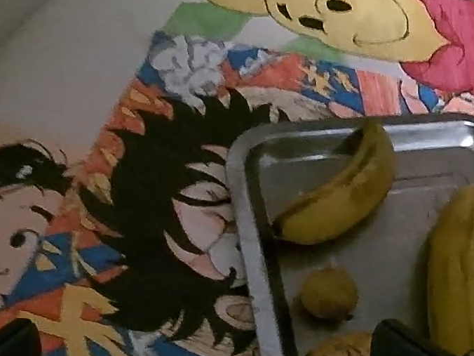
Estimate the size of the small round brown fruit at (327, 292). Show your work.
Actual size ≈ 2.9 cm
Endpoints: (304, 281), (355, 306)
Apparent size = √((355 - 304)² + (306 - 281)²) = 57 px
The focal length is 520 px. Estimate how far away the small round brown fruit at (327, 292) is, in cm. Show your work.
Distance = focal length × actual size / apparent size = 520 × 2.9 / 57 = 26.5 cm
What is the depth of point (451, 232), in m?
0.267
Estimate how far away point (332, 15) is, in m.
0.439
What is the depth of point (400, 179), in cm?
32.1
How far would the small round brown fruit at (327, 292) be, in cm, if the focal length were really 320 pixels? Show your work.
Distance = focal length × actual size / apparent size = 320 × 2.9 / 57 = 16.3 cm
